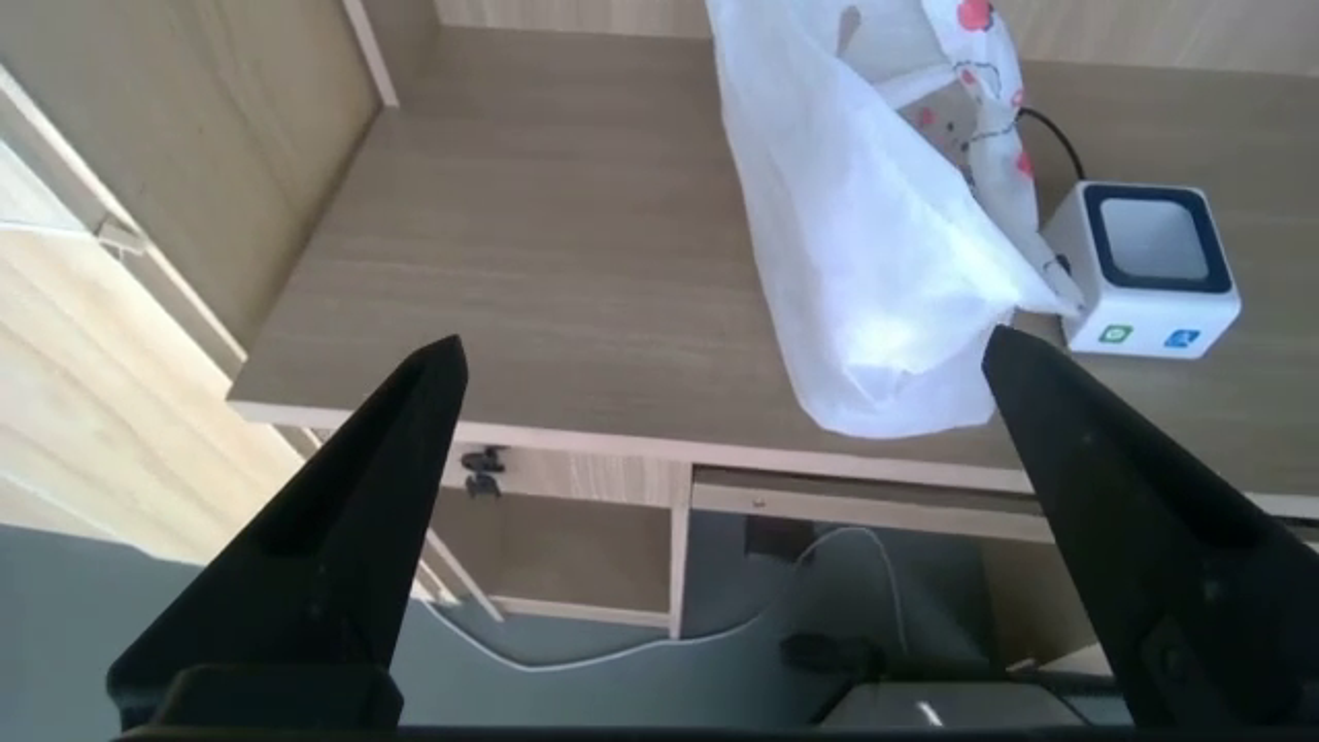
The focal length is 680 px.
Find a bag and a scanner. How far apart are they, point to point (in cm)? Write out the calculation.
Bag: pixel (887, 248), depth ≈ 33.5 cm
Scanner: pixel (1155, 258), depth ≈ 46.4 cm
Difference across the image ≈ 22.9 cm
Depth difference = 46.4 - 33.5 = 12.9 cm
Total distance = sqrt(difference across the image^2 + depth difference^2) = sqrt(22.9^2 + 12.9^2) = 26.3 cm
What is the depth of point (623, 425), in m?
0.450
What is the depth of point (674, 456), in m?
0.459
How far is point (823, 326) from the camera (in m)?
0.372
